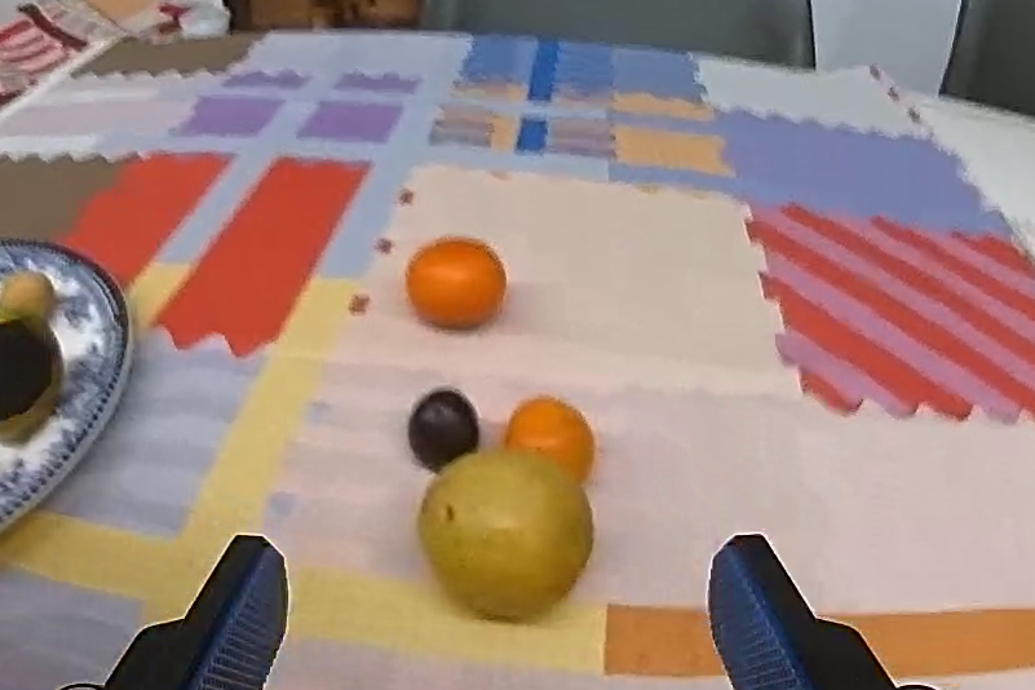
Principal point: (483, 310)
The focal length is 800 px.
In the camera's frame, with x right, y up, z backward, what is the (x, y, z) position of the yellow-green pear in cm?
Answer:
(0.2, -5.3, -20.3)
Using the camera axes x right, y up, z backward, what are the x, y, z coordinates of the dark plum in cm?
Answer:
(-1.8, -3.1, -26.2)
